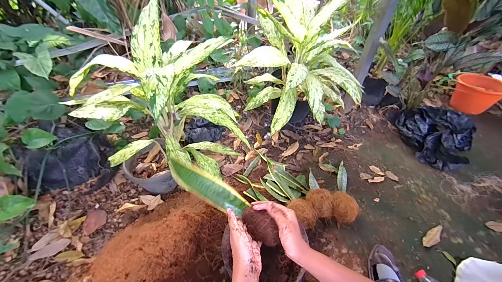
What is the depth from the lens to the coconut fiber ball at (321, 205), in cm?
89.5
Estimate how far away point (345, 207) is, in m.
0.843
